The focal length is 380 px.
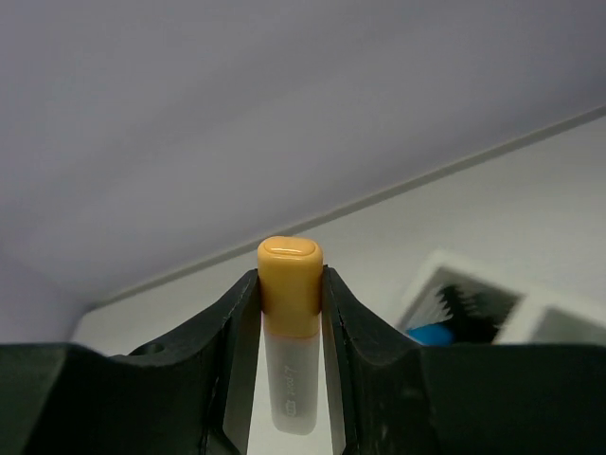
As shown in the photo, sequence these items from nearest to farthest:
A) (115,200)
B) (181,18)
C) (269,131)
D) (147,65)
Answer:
1. (181,18)
2. (147,65)
3. (269,131)
4. (115,200)

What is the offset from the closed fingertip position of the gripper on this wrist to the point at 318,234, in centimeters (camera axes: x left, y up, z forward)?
(-2.9, 1.2, 49.4)

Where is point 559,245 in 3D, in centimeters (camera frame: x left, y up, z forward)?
(-29.3, -1.7, 42.7)

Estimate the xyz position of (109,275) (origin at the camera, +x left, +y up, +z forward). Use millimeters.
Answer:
(429, -99, 816)

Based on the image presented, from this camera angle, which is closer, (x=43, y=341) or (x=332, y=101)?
(x=332, y=101)

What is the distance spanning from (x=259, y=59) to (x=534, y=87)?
391 mm

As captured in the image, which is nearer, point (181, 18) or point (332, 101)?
point (181, 18)

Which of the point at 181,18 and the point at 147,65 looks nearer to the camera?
the point at 181,18

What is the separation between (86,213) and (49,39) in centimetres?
31.1

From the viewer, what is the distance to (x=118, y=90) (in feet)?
1.72

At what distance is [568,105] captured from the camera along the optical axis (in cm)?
54.8

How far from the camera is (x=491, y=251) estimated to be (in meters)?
0.46

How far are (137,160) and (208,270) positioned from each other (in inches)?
9.68

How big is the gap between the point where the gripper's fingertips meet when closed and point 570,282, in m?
0.38

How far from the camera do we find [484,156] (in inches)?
22.67

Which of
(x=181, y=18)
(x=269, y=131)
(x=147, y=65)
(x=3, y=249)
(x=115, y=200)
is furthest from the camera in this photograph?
(x=3, y=249)

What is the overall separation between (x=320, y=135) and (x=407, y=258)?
0.752 ft

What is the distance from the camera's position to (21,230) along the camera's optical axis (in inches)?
28.21

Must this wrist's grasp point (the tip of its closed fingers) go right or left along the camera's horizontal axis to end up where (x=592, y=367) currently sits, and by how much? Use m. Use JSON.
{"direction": "right", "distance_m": 0.031}

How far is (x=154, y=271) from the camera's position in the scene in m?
0.81

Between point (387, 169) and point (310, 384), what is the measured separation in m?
0.51

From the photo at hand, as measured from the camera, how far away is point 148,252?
765 mm

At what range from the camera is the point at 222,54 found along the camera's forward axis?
492mm

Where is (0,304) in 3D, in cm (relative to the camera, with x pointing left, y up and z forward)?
(60.1, -14.7, 73.1)

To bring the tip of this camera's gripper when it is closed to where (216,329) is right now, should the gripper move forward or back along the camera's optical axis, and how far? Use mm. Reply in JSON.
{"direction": "back", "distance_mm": 62}

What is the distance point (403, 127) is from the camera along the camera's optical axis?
22.58 inches

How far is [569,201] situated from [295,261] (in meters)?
0.46
